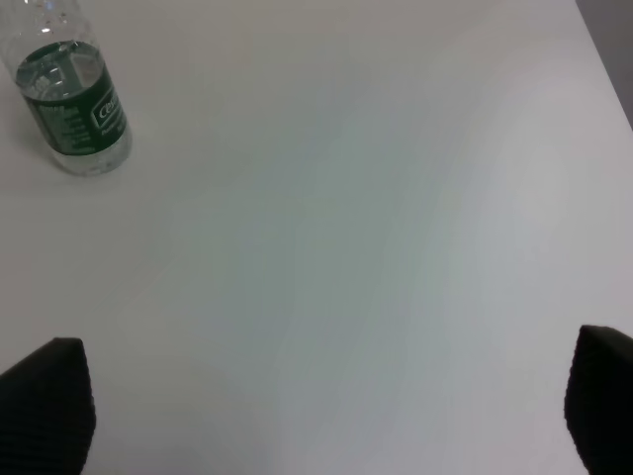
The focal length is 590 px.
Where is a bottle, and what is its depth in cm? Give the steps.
Position in the image: (49, 48)
Edge pixels: (24, 97), (105, 66)
Size in the image = √((105 - 24)² + (97 - 66)²) = 87 px
Real size ≈ 5.5 cm
Distance = focal length × real size / size in the image = 590 × 5.5 / 87 = 37.3 cm
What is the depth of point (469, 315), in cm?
37.9
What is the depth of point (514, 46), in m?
0.539
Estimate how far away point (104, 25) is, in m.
0.549
